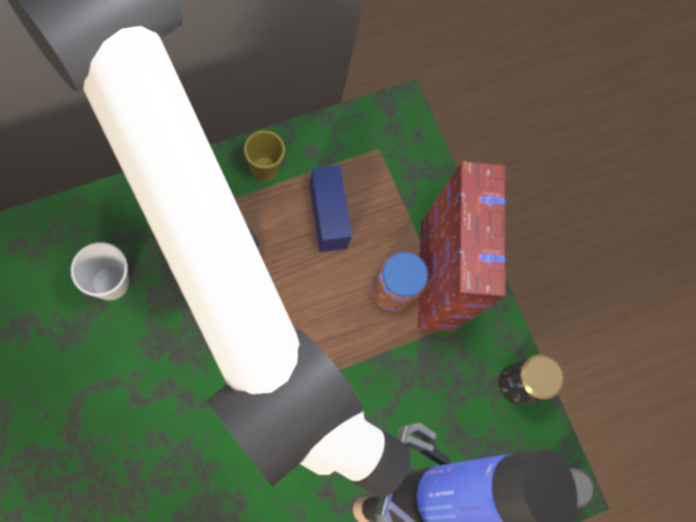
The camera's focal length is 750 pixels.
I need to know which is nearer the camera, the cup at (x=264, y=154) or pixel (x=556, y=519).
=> Pixel (x=556, y=519)
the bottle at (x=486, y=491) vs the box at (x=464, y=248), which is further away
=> The box
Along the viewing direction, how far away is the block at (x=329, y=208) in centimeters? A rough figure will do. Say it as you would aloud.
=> One hundred twenty-one centimetres
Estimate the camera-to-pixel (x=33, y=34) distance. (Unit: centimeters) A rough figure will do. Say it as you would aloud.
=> Sixty-six centimetres
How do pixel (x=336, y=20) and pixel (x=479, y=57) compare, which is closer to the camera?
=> Pixel (x=336, y=20)
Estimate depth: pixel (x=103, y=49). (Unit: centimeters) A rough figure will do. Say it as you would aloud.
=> Sixty-four centimetres
